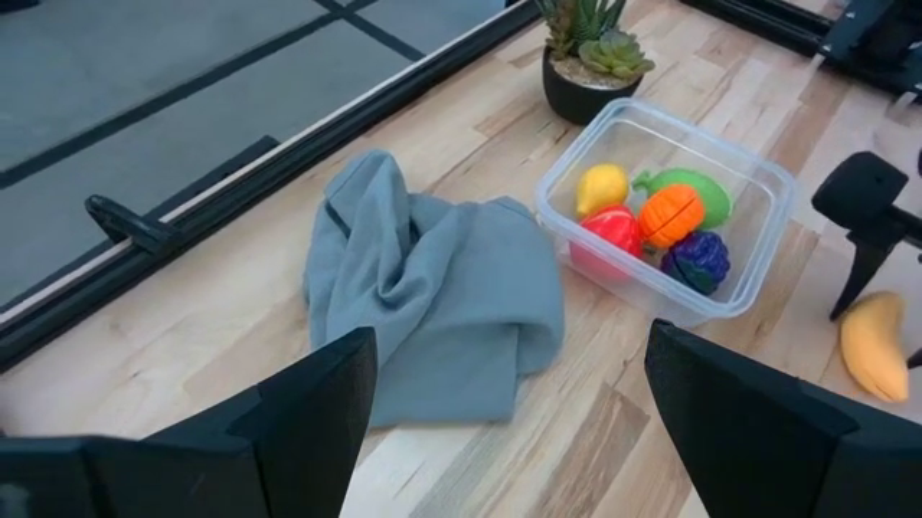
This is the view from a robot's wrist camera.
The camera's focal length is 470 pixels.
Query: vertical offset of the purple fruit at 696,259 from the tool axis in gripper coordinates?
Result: 62 mm down
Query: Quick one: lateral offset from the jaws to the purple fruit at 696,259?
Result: 164 mm right
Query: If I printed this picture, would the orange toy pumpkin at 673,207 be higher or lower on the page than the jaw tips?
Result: higher
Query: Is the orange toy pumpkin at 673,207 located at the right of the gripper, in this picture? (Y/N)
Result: Y
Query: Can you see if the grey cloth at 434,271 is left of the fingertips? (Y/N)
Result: Y
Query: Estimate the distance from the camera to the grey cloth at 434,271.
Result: approx. 305 mm
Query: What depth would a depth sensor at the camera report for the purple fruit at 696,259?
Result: approx. 352 mm
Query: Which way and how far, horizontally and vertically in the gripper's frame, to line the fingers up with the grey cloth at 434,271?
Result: 31 mm left and 53 mm down
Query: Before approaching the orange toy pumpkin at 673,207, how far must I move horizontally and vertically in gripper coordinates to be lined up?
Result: 150 mm right and 27 mm down
